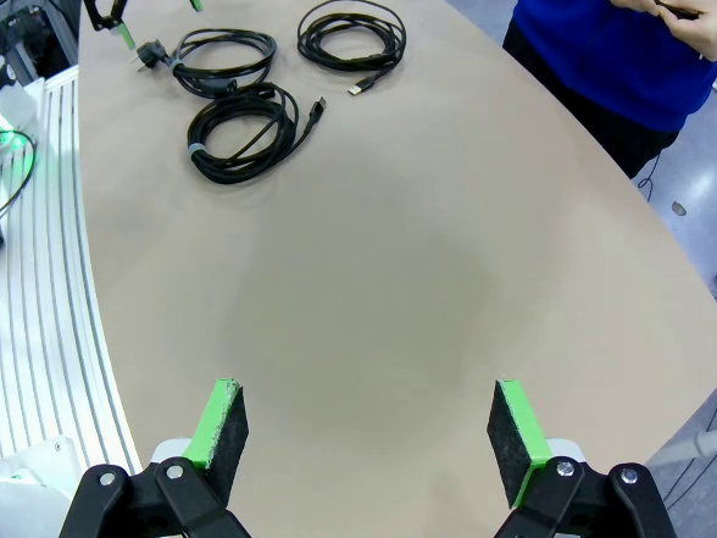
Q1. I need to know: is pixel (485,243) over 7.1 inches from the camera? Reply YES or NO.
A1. YES

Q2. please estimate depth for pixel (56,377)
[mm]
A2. The depth of pixel (56,377) is 481 millimeters.

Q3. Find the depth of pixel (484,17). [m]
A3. From where the picture was taken, pixel (484,17) is about 2.201 meters away.

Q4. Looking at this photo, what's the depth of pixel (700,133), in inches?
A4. Measured from the camera, pixel (700,133) is 71.8 inches away.

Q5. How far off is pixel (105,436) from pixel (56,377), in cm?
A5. The vector from pixel (56,377) to pixel (105,436) has a length of 11.6 centimeters.

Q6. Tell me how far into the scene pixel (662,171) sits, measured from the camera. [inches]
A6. Pixel (662,171) appears at a camera distance of 65.4 inches.

